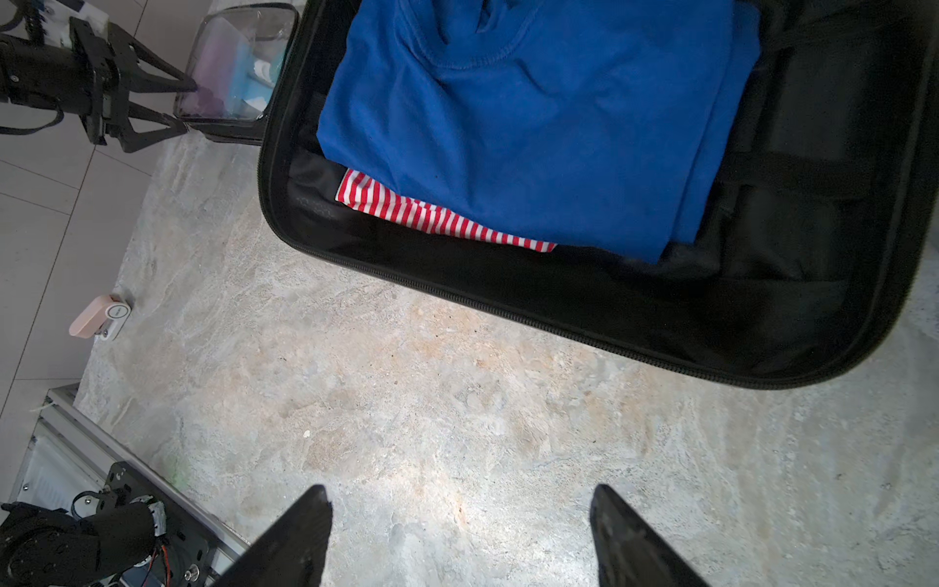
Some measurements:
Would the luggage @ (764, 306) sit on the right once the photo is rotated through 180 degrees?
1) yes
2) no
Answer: 2
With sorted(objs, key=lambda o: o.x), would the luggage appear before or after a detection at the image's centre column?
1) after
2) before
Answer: 1
